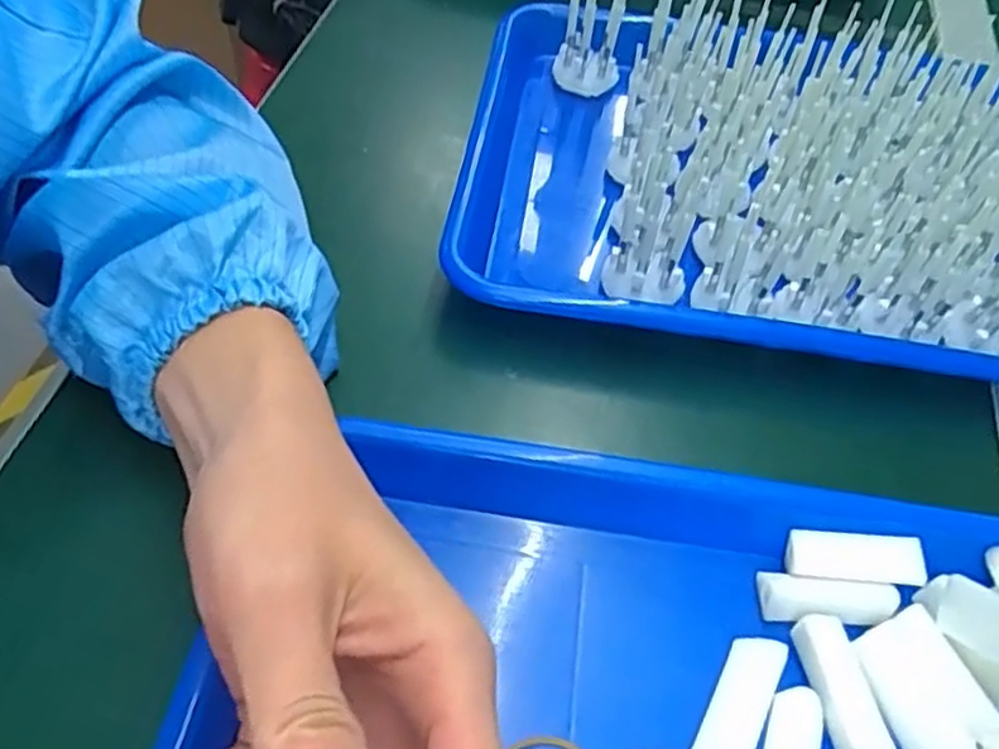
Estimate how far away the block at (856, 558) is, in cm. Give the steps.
Endpoints: (784, 553), (926, 564)
Real span ≈ 5.2 cm
Apparent span = √((926 − 784)² + (564 − 553)²) = 142 px
Focal length ≈ 820 px
Depth = focal length × real span ÷ apparent span = 820 × 5.2 ÷ 142 = 30.0 cm
